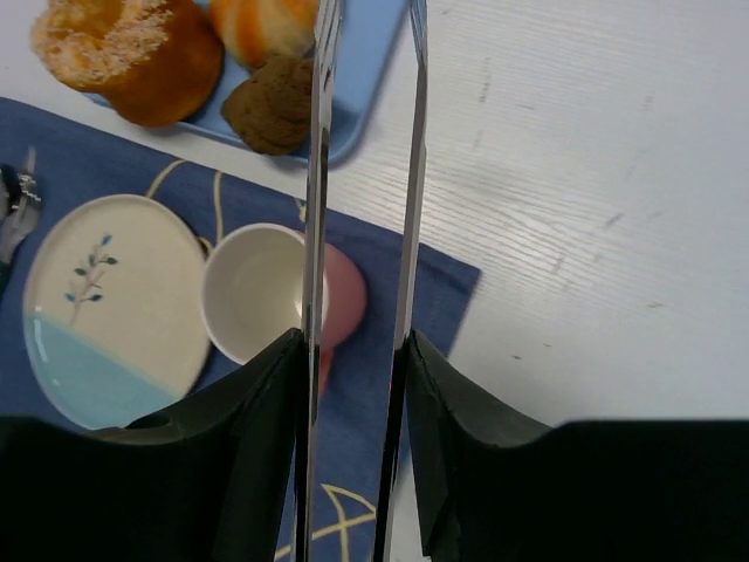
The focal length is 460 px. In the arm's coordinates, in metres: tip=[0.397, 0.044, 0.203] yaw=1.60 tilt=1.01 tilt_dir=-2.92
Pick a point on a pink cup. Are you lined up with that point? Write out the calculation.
Pink cup: pixel (251, 299)
Spot straight below the gripper: (442, 334)
Offset right in the picture: about -0.111 m
Offset up in the picture: about 0.022 m
Picture right, in the arm's axes = (cos(yaw), sin(yaw)) = (cos(1.60), sin(1.60)) = (-0.029, 1.000)
Picture up, in the arm's axes = (-sin(yaw), cos(yaw)) = (-1.000, -0.029)
Move = offset right * picture right + offset up * picture up = -0.111 * (-0.029, 1.000) + 0.022 * (-1.000, -0.029) = (-0.019, -0.112) m
Target = tip + move = (0.397, 0.044) + (-0.019, -0.112) = (0.378, -0.068) m
Length of the move = sqrt((-0.019)^2 + (-0.112)^2) = 0.114 m
Lined up (within 0.02 m)? 0.114 >= 0.02, so no
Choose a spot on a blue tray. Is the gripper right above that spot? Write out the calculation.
Blue tray: pixel (370, 20)
Spot straight below the gripper: (442, 334)
Offset right in the picture: about -0.051 m
Offset up in the picture: about 0.240 m
Picture right, in the arm's axes = (cos(yaw), sin(yaw)) = (cos(1.60), sin(1.60)) = (-0.029, 1.000)
Picture up, in the arm's axes = (-sin(yaw), cos(yaw)) = (-1.000, -0.029)
Move = offset right * picture right + offset up * picture up = -0.051 * (-0.029, 1.000) + 0.240 * (-1.000, -0.029) = (-0.239, -0.058) m
Target = tip + move = (0.397, 0.044) + (-0.239, -0.058) = (0.158, -0.014) m
Length of the move = sqrt((-0.239)^2 + (-0.058)^2) = 0.246 m
Lined up (within 0.02 m)? 0.246 >= 0.02, so no
